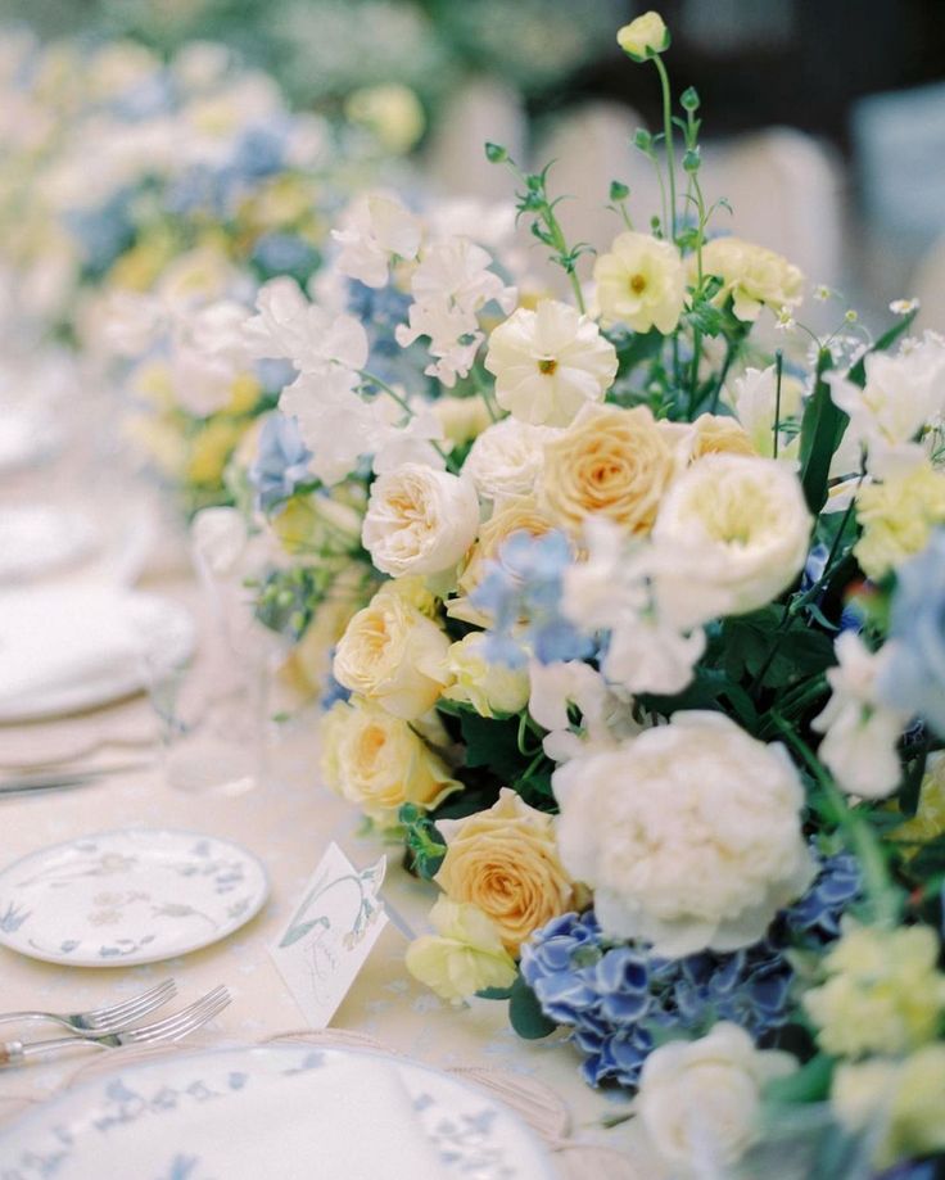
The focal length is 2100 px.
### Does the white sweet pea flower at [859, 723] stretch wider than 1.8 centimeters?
Yes

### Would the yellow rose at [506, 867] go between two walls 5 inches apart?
Yes

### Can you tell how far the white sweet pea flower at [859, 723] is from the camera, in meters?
About 0.765 meters

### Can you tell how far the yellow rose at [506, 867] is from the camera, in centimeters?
About 92.4 centimeters

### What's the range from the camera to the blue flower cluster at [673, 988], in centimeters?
About 84.4 centimeters

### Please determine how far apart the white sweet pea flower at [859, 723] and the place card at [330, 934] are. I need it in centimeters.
About 29.7 centimeters

